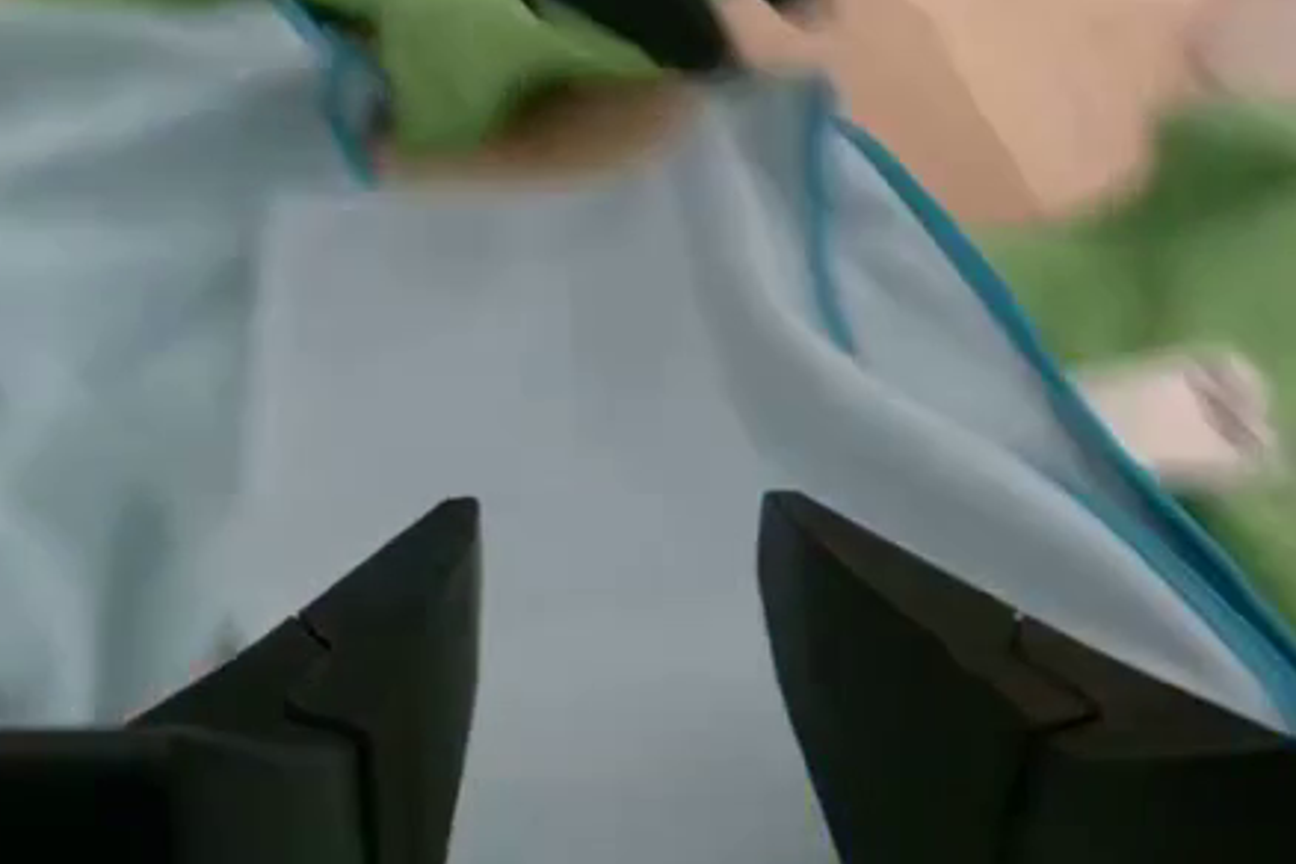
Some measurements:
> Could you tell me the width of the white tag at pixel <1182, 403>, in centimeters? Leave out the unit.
2.8
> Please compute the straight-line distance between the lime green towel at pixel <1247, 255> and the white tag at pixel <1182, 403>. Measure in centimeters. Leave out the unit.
7.2
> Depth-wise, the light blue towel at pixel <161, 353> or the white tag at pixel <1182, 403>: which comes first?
white tag
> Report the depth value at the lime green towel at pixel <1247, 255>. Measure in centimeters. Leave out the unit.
22.3
